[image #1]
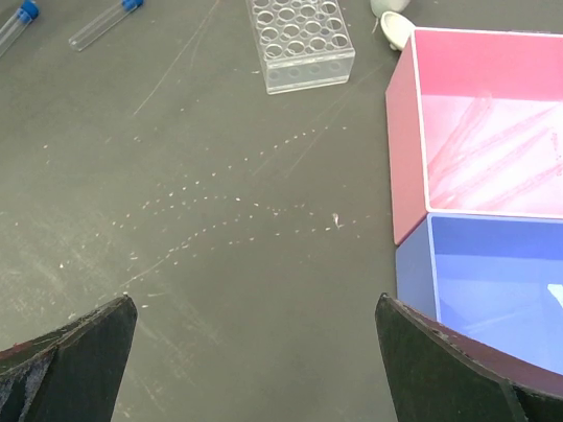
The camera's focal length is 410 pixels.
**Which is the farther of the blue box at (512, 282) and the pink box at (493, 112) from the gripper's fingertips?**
the pink box

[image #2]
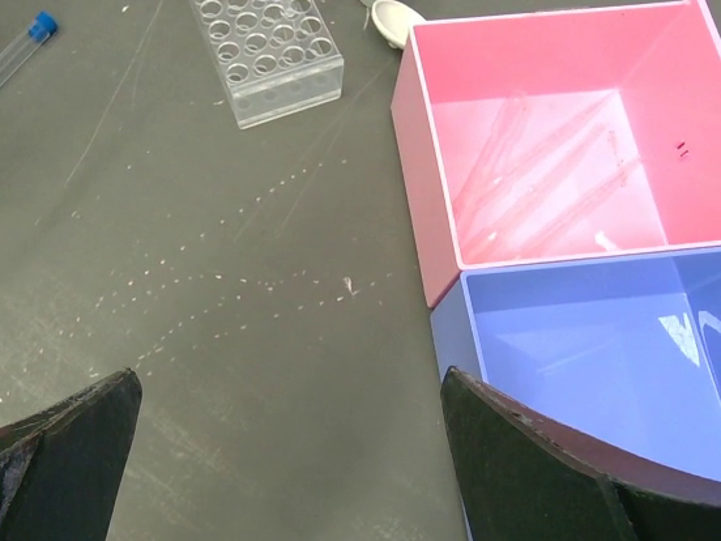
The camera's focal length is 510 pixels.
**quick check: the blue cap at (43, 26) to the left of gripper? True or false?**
true

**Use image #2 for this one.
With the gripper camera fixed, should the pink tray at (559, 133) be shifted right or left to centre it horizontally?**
left

